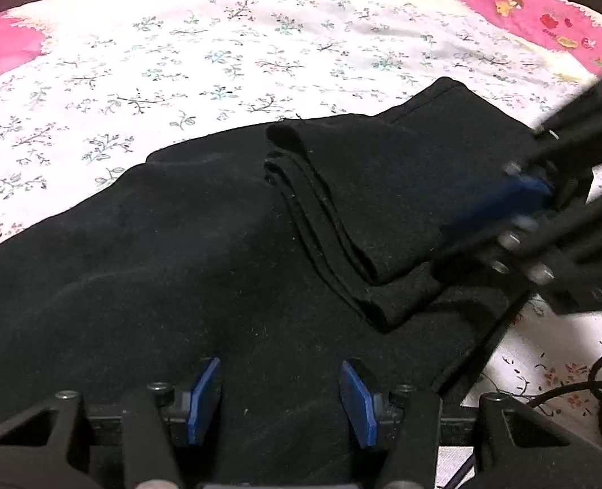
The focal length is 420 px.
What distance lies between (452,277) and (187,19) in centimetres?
56.3

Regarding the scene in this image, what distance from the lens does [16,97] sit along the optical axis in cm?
36.9

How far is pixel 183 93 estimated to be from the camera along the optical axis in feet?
1.236

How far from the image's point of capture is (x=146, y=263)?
18.9cm

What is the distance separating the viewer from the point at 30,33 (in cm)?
50.4

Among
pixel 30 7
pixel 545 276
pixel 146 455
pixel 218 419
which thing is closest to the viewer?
pixel 146 455

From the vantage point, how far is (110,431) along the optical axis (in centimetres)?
8.1

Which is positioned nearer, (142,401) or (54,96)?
(142,401)

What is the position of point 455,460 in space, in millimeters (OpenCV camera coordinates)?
(68, 92, 152)

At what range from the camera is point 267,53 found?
0.472m

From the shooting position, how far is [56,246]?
0.628 ft

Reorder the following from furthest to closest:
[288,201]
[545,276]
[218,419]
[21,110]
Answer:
[21,110] → [288,201] → [218,419] → [545,276]

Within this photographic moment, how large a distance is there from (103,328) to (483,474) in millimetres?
157

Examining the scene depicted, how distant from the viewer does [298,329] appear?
17.8cm

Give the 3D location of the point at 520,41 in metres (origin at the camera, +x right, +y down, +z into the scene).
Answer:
(0.460, -0.427, 0.706)

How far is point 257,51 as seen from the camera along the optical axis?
471mm

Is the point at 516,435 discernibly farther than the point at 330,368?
No

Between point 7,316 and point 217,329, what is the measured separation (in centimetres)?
10.9

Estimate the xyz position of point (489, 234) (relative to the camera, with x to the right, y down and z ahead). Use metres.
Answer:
(0.069, -0.004, 0.142)

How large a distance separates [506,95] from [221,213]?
1.545 feet

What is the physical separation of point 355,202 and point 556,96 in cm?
54.5

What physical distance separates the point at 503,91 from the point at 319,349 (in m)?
0.503

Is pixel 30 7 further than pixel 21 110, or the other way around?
pixel 30 7
